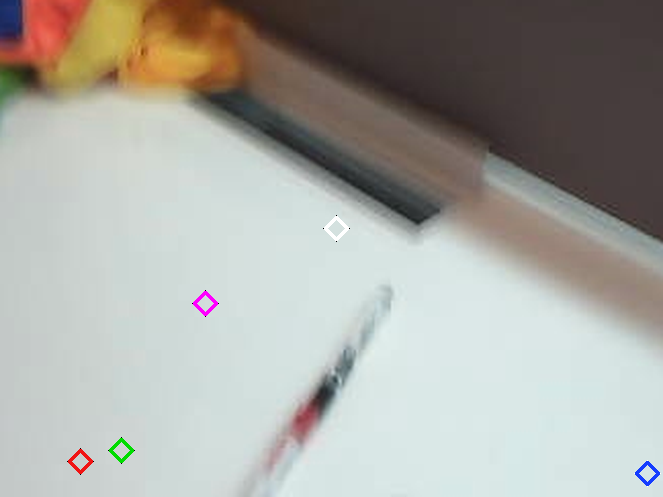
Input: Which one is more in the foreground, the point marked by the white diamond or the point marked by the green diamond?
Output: point marked by the green diamond
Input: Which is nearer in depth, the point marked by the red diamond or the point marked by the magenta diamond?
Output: point marked by the red diamond
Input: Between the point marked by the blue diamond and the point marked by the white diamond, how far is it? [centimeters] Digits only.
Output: 36.4
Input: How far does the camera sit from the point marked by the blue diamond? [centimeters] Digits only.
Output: 67.8
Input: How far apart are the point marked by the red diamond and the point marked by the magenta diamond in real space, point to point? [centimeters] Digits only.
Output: 17.4
